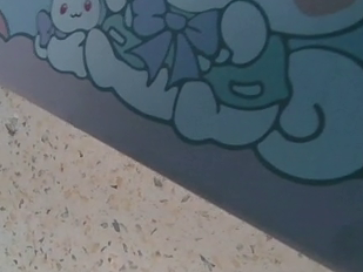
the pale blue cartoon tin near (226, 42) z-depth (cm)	8.5
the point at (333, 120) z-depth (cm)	7.8
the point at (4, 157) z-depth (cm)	21.2
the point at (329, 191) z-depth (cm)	7.8
